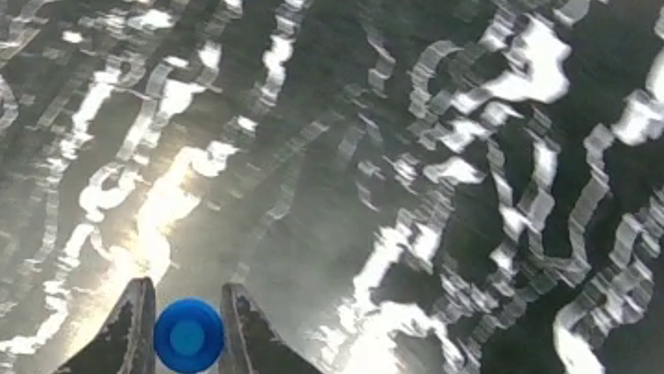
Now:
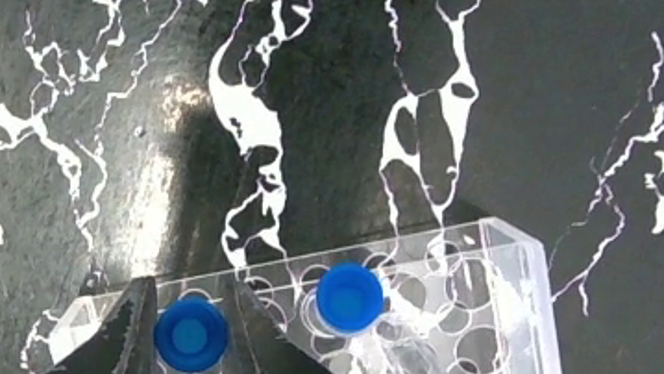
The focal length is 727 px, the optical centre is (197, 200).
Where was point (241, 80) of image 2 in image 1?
[582, 337]
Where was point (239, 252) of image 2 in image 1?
out of view
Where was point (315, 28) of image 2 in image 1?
[641, 319]
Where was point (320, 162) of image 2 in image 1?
out of view
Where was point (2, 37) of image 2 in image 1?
[432, 270]
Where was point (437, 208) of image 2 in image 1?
out of view
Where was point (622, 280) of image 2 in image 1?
out of view
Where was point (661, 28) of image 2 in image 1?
out of view
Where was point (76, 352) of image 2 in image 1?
on the gripper
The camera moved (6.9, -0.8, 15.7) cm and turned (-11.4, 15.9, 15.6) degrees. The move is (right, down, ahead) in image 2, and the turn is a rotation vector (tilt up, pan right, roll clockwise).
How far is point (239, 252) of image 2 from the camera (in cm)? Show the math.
Match in image 1: out of view, so can't triangulate
Depth by eye ≈ 22.6 cm
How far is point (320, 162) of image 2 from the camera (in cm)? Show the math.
Match in image 1: out of view, so can't triangulate
Depth by eye ≈ 22.0 cm
